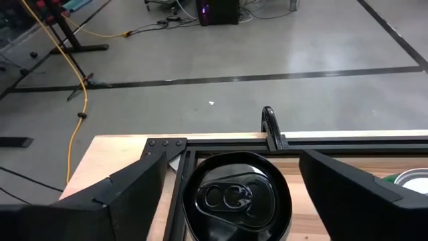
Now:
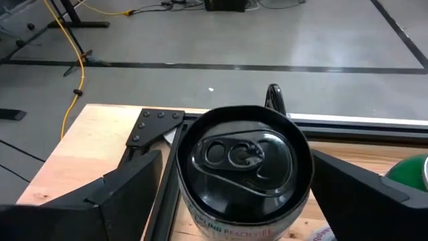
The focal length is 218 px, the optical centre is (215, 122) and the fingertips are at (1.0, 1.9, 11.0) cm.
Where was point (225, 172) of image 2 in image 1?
[222, 213]
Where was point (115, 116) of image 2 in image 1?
[123, 146]
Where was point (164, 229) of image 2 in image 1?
out of view
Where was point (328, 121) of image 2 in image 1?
[322, 138]
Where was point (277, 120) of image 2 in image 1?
[263, 162]
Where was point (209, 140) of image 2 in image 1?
[208, 184]
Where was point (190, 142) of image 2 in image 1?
[193, 185]
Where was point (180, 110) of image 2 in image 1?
[182, 138]
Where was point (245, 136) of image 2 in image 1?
[237, 179]
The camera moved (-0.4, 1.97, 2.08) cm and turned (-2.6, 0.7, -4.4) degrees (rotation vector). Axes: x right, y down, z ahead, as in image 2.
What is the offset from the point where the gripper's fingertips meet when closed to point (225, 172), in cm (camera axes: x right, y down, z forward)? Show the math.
In image 1: (222, 213)
Lens distortion: small
Without the rotation = (222, 213) rotated by (2.6, -0.7, 4.4) degrees = (213, 202)
Shift in y = 202 - 172 = 30 px
Pixels from centre = 202 - 122 = 80 px
Depth = (focal length × move down - pixels from centre × move ahead) / shift = (218 × 1.97 - 80 × 2.08) / 30 = (429.46 - 166.4) / 30 = 263.06 / 30 = 8.8 cm
Right of the camera = (x - centre x) × depth / focal length = (225 - 215) × 8.8 / 218 = 0.4 cm
Down from the camera = (y - centre y) × depth / focal length = (172 - 122) × 8.8 / 218 = 2.0 cm
Offset = (right, down, depth) - fingertips = (0.4, 2.0, 8.8) - (1.0, 1.9, 11.0) = (-0.6, 0.1, -2.2) cm
If I closed now, would that point be between the fingertips? yes
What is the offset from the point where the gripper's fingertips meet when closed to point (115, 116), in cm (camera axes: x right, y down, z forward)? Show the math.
In image 1: (123, 146)
Lens distortion: small
Without the rotation = (123, 146) rotated by (2.6, -0.7, 4.4) degrees = (119, 129)
Shift in y = 129 - 116 = 13 px
Pixels from centre = 129 - 122 = 7 px
Depth = (focal length × move down - pixels from centre × move ahead) / shift = (218 × 1.97 - 7 × 2.08) / 13 = (429.46 - 14.56) / 13 = 414.9 / 13 = 31.9 cm
Right of the camera = (x - centre x) × depth / focal length = (115 - 215) × 31.9 / 218 = -14.6 cm
Down from the camera = (y - centre y) × depth / focal length = (116 - 122) × 31.9 / 218 = -0.9 cm
Offset = (right, down, depth) - fingertips = (-14.6, -0.9, 31.9) - (1.0, 1.9, 11.0) = (-15.6, -2.8, 20.9) cm
If I closed now, would that point be between the fingertips? no
